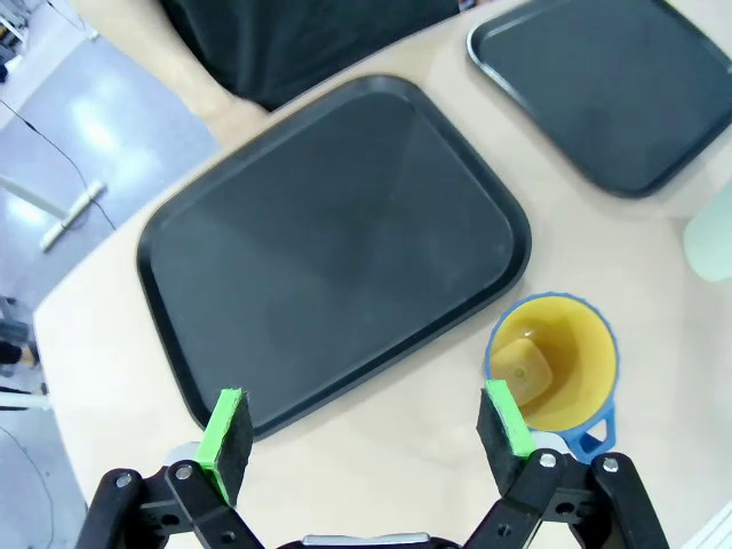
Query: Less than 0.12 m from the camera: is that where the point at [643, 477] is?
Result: No.
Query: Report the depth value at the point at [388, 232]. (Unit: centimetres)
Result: About 36.2 cm.
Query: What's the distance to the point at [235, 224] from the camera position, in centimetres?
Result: About 39.4 cm.
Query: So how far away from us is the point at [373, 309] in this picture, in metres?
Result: About 0.348 m.
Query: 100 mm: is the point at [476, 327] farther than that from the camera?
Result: Yes.
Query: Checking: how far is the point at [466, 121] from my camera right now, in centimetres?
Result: About 37.9 cm.
